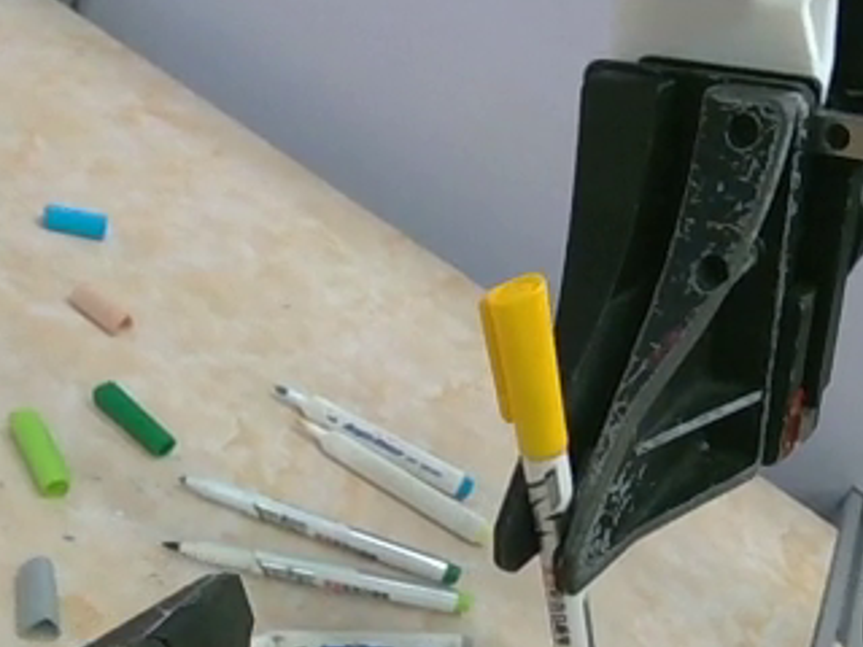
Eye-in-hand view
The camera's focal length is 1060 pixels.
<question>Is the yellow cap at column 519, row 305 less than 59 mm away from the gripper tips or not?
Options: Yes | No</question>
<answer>No</answer>
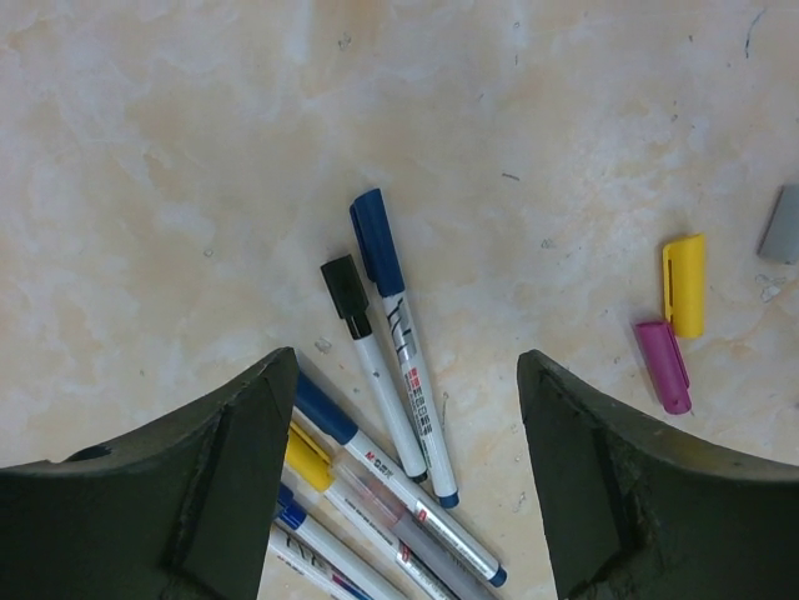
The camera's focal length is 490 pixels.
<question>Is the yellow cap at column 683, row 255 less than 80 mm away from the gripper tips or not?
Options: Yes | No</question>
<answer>No</answer>
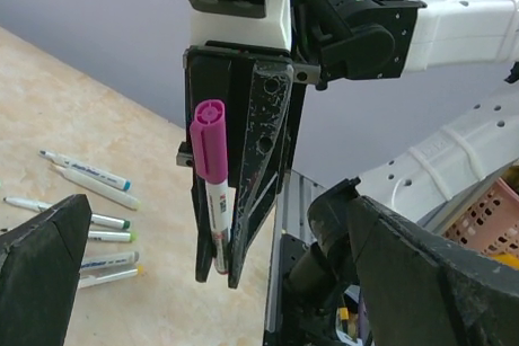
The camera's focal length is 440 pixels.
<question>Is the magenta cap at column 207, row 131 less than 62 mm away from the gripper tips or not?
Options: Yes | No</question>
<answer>Yes</answer>
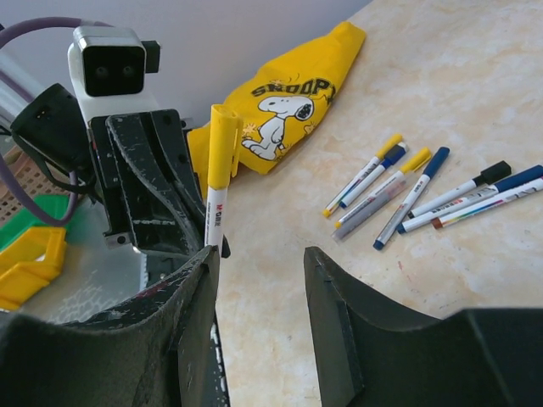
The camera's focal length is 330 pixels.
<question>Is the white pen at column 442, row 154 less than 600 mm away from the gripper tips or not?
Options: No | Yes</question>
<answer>Yes</answer>
